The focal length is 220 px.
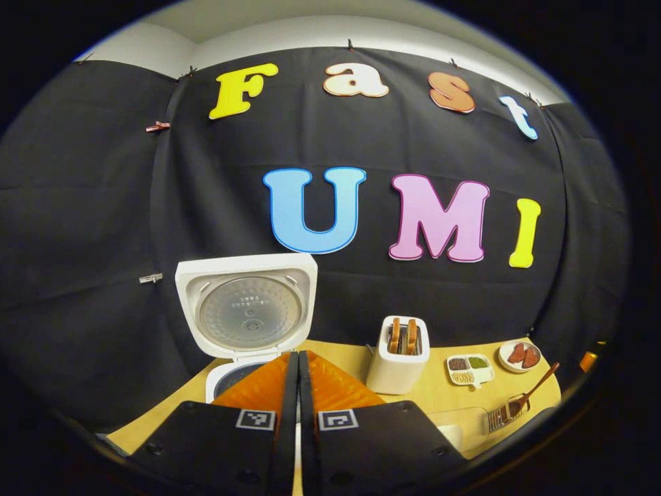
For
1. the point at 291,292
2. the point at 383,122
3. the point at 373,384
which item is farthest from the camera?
the point at 383,122

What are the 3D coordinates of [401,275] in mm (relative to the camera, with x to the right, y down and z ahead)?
(223, 97, 660)

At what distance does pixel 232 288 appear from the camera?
0.31 m

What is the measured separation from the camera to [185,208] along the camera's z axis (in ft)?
2.23

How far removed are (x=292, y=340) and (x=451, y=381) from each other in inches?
19.31

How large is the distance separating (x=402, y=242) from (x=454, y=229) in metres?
0.19

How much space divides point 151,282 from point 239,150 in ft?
2.22

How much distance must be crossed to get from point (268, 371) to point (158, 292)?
0.88 m

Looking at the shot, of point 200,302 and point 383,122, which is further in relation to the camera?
point 383,122

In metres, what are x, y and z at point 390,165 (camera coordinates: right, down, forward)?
(0.192, -0.283, 0.616)

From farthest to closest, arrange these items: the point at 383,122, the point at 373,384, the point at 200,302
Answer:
the point at 383,122
the point at 373,384
the point at 200,302

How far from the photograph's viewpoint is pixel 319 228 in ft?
2.24

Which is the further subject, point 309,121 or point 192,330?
point 309,121

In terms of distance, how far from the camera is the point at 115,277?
1.611 feet

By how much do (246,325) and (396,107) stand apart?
81.9cm

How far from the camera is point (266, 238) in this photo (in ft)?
2.31

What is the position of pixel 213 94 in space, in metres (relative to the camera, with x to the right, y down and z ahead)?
(-0.452, -0.758, 0.613)

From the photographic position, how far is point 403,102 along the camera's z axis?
0.56 meters

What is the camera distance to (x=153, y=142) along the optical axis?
1.922ft

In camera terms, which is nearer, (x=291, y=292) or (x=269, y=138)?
(x=291, y=292)

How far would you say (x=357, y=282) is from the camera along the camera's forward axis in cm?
67.6

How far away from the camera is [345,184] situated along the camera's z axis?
64.8 centimetres

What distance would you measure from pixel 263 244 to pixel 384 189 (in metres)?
0.44
